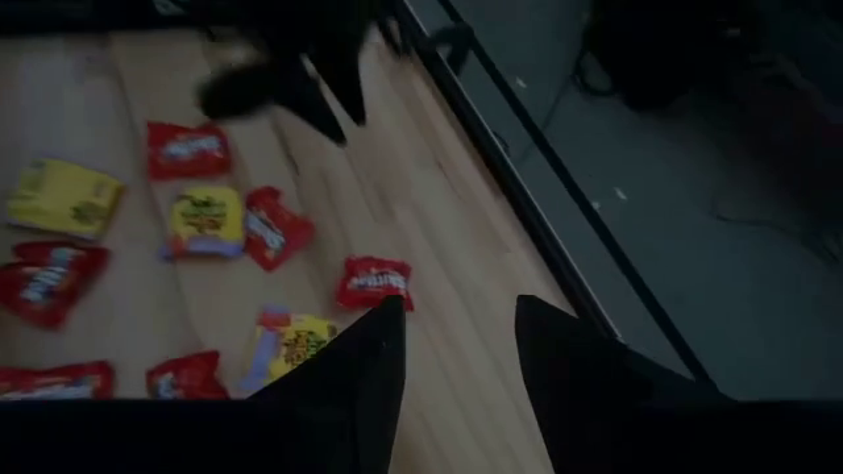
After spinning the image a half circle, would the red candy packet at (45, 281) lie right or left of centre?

right

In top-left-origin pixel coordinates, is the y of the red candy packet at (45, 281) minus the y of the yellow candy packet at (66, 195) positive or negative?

positive

